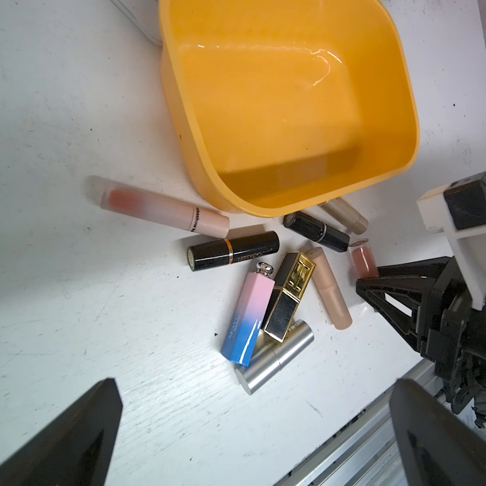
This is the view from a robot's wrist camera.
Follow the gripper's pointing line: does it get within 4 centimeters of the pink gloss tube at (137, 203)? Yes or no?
no
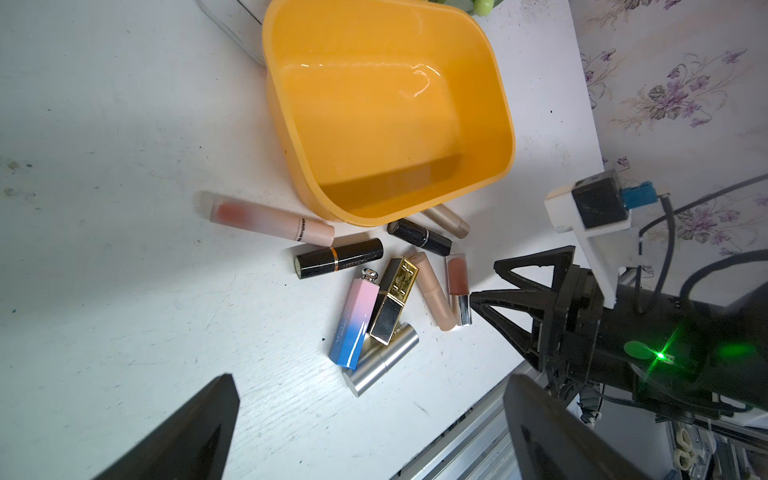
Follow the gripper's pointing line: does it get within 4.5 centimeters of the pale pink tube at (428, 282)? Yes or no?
no
